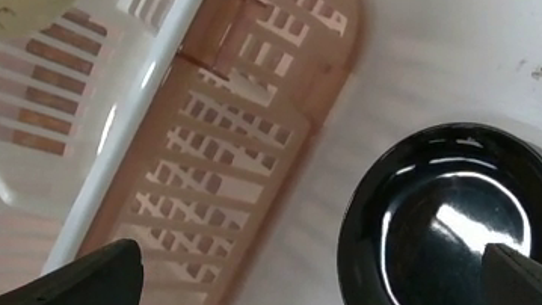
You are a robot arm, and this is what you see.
[request] Of two statements, 'the glossy black plate at pixel (458, 251) is left of the centre' and 'the glossy black plate at pixel (458, 251) is right of the centre', which is false, the first or the second?
[reply] The first
[request] With col = int(2 * x / width), which index would the glossy black plate at pixel (458, 251) get, column 1 or column 0?
[reply] Column 1
